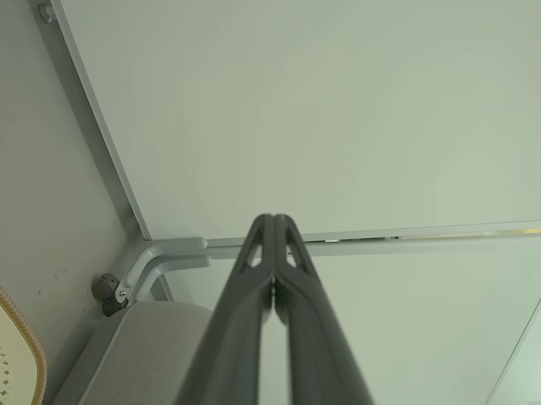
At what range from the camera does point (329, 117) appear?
0.72m

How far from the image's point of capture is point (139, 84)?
694 millimetres

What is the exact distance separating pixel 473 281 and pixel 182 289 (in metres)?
0.87

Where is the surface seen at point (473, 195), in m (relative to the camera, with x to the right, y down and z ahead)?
(0.497, -0.018, 0.813)

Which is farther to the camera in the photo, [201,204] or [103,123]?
[201,204]

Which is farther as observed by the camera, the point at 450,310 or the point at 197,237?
the point at 450,310

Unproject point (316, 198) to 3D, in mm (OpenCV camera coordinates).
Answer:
(115, -12, 839)

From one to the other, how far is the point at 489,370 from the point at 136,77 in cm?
148.8

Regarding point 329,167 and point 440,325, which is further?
point 440,325

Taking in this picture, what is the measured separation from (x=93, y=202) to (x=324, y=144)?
0.58 meters

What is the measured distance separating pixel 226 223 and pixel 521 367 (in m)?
1.20

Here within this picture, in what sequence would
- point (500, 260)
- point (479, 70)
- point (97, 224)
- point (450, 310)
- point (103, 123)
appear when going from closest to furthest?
point (479, 70) < point (103, 123) < point (97, 224) < point (500, 260) < point (450, 310)

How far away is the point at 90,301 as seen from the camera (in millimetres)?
767

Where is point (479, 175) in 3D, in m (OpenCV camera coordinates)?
(0.490, -0.064, 0.779)

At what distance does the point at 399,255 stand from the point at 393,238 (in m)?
0.06

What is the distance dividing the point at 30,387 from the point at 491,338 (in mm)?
1276

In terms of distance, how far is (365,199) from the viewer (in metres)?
0.83

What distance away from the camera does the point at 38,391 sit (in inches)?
16.82

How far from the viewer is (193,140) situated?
761mm

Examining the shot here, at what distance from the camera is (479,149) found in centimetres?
74.3

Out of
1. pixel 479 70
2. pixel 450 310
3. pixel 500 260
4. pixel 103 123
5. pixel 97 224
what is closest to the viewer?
pixel 479 70

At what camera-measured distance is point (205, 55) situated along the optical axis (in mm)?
658

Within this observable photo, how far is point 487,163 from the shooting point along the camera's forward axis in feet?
2.50
